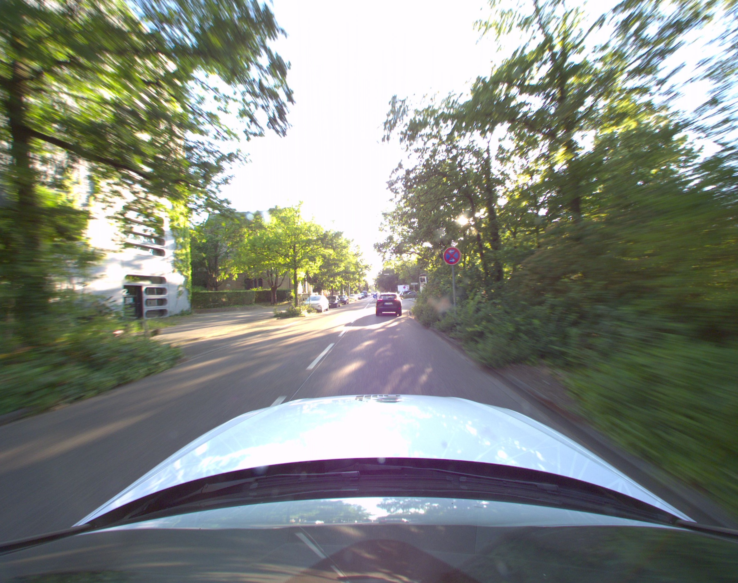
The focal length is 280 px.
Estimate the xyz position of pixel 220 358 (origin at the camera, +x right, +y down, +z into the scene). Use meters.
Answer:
(-3.93, 1.73, 7.06)

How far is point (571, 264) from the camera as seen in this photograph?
4.92 m

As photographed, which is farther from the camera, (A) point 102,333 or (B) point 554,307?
(A) point 102,333

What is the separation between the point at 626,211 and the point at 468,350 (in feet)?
12.7

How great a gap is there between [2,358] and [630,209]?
1100cm

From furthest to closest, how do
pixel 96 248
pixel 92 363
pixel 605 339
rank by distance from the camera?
1. pixel 96 248
2. pixel 92 363
3. pixel 605 339

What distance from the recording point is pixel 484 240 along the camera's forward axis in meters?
11.1

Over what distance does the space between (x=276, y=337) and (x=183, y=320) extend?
12.1m

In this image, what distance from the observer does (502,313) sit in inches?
286

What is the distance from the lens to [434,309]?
12658 mm

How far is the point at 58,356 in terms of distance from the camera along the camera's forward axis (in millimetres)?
4746

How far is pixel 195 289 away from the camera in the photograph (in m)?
28.2

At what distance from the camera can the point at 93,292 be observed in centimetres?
586

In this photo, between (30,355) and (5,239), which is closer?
(30,355)

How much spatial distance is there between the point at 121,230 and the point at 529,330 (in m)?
12.5

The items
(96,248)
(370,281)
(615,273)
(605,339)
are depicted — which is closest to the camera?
(605,339)

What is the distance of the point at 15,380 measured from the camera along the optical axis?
13.4ft

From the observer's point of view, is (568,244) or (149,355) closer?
(568,244)

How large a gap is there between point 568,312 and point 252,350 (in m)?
7.71

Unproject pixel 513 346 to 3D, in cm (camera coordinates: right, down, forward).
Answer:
(261, 105, 519)

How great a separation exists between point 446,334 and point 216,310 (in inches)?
1049

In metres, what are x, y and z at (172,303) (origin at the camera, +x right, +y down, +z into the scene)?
(-14.82, 0.99, 20.34)

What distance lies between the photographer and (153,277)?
19995 mm
